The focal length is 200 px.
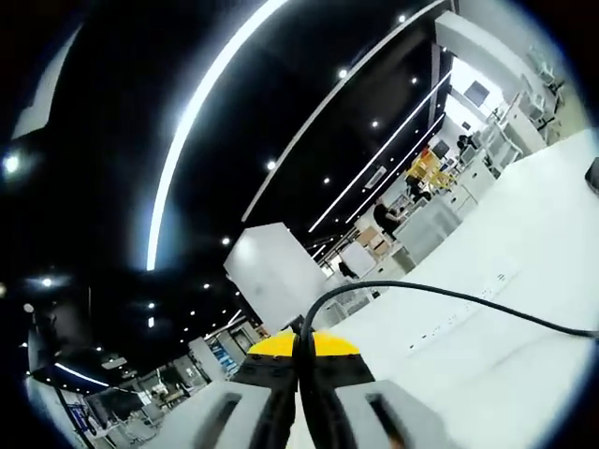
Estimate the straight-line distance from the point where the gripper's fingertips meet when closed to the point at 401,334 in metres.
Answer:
0.418

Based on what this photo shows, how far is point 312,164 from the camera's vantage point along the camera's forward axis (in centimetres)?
365.3

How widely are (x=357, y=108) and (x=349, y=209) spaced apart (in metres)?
2.409

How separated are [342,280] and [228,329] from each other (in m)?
3.821

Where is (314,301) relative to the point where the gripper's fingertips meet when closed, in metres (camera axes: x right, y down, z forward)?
(0.165, 0.934, 2.860)

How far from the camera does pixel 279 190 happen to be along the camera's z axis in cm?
370.0

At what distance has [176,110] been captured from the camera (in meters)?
1.373

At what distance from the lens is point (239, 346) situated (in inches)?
171.67

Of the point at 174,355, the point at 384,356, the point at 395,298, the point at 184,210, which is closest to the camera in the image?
the point at 384,356

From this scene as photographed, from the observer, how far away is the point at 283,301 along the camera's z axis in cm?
301.5

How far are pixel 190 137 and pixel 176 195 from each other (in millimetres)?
833

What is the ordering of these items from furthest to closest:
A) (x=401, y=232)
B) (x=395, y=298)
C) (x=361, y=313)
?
1. (x=401, y=232)
2. (x=361, y=313)
3. (x=395, y=298)

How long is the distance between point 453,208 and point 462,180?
1.177ft

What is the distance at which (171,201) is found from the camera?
2228 millimetres

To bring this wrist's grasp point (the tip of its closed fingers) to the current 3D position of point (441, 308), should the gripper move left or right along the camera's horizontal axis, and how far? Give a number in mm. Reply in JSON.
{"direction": "right", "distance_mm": 311}

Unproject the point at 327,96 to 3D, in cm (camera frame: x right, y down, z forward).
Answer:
(33.0, -192.6, 216.4)

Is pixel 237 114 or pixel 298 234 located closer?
pixel 237 114

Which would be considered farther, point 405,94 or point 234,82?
point 405,94

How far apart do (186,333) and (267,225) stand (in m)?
3.880

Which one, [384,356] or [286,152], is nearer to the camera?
[384,356]

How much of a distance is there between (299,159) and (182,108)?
2.285 meters

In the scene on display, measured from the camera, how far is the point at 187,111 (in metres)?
1.107

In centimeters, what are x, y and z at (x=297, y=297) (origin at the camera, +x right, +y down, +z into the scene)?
(-8.4, 88.9, 286.7)

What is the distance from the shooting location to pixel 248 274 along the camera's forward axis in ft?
10.951

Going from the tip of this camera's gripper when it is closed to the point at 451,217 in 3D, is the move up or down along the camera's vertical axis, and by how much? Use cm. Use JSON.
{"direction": "up", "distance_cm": 19.8}

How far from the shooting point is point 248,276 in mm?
3343

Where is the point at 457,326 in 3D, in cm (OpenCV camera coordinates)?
(28.1, 16.1, 25.1)
